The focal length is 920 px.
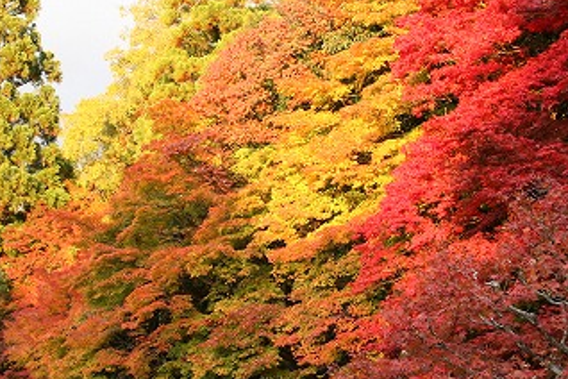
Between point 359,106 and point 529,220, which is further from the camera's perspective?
point 359,106

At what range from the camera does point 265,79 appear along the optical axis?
1876cm

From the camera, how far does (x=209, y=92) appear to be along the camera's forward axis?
19204mm

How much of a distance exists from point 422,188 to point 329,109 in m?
4.25

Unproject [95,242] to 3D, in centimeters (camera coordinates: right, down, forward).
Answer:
(-376, 105, 1821)

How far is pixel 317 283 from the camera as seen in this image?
15021mm

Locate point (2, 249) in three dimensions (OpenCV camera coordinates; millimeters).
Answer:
(-8101, 1721, 26183)

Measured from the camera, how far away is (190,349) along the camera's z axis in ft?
54.2

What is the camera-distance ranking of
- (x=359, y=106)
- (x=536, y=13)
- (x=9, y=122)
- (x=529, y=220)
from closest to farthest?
(x=529, y=220) < (x=536, y=13) < (x=359, y=106) < (x=9, y=122)

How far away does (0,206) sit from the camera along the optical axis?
27.0 metres

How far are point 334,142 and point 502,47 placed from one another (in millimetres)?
3012

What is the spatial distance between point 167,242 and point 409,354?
8.41m

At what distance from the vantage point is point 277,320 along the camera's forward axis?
15202mm

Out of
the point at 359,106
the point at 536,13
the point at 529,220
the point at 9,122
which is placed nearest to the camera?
the point at 529,220

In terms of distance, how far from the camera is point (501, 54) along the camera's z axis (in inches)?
547

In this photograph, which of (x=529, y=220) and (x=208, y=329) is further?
(x=208, y=329)

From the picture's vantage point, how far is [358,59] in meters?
15.7

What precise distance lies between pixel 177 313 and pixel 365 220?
185 inches

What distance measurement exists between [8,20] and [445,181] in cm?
2154

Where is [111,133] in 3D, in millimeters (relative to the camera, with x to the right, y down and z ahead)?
(-5531, -1797, 29463)

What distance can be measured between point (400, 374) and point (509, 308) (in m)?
1.61

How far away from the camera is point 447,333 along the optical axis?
10248 millimetres

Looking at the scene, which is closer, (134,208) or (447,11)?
(447,11)
